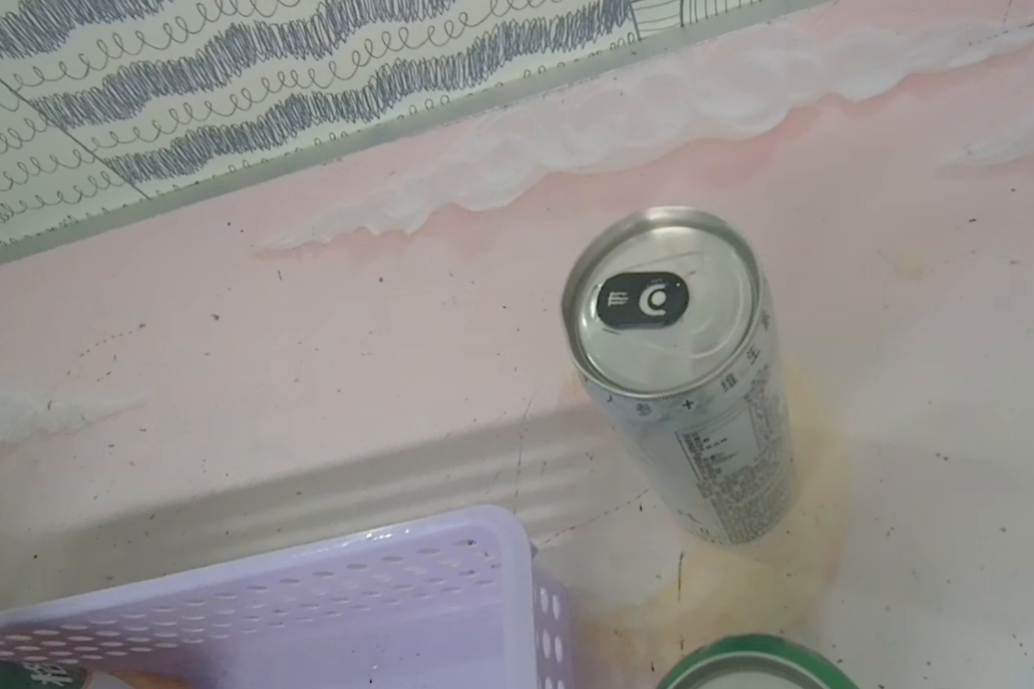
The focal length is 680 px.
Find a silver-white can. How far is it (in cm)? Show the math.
Pixel: (668, 299)
Edges: (596, 402), (777, 354)
Size in the image = sqrt((777 - 596)^2 + (402 - 354)^2) = 187 px
True size: about 4.8 cm
Depth = focal length * true size / size in the image = 680 * 4.8 / 187 = 17.5 cm
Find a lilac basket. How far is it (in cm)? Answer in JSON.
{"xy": [400, 629], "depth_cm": 30.9}
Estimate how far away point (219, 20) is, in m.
0.430
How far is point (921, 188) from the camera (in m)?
0.339
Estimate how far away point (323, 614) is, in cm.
29.9
